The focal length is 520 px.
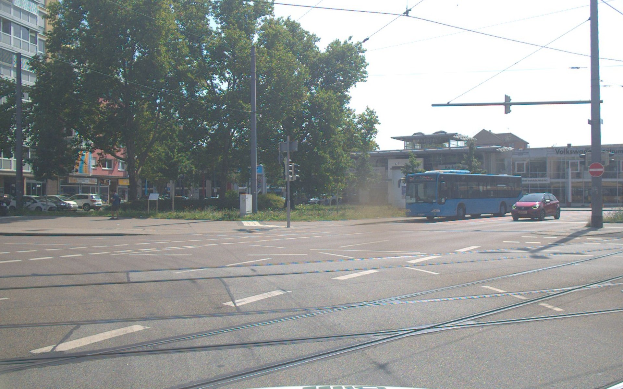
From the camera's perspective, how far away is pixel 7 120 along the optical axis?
37.8 metres

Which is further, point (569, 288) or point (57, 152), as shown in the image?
point (57, 152)

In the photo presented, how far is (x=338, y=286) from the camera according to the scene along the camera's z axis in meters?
8.64

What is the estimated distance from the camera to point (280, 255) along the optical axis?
43.4 ft

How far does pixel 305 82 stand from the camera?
52734 millimetres

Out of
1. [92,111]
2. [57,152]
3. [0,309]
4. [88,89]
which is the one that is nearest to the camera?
[0,309]

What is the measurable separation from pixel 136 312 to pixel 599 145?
240ft

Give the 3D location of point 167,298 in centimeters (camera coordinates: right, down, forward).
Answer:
(-221, 152, 777)

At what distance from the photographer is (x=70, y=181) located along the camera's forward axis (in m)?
63.8

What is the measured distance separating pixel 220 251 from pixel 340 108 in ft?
143

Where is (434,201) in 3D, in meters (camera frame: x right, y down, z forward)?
(7.18, 0.60, 31.82)

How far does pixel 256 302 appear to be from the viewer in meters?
7.48

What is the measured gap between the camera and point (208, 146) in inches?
2029

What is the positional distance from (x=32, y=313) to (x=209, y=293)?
7.84 feet

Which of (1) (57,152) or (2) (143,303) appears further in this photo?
(1) (57,152)

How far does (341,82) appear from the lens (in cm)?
5541

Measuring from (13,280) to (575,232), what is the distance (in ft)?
58.4

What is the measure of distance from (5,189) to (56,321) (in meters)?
49.5

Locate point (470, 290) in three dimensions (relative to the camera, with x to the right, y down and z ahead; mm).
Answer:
(2469, 1512, 8399)

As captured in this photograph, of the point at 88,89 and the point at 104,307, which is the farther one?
the point at 88,89

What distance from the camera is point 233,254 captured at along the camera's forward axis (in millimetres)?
13192

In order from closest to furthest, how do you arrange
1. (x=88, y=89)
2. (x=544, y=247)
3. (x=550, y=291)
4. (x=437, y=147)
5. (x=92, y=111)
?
1. (x=550, y=291)
2. (x=544, y=247)
3. (x=92, y=111)
4. (x=88, y=89)
5. (x=437, y=147)

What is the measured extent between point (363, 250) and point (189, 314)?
7.78m
